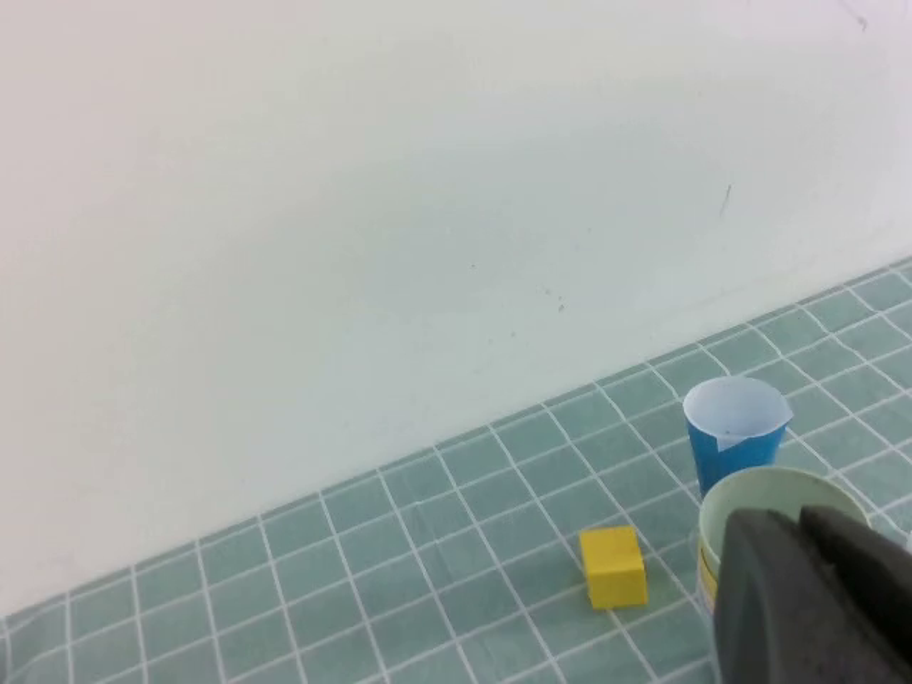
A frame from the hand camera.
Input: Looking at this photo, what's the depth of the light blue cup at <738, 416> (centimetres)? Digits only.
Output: 53.4
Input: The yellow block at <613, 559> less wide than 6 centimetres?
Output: yep
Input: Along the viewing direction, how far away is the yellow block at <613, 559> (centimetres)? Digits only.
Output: 55.0
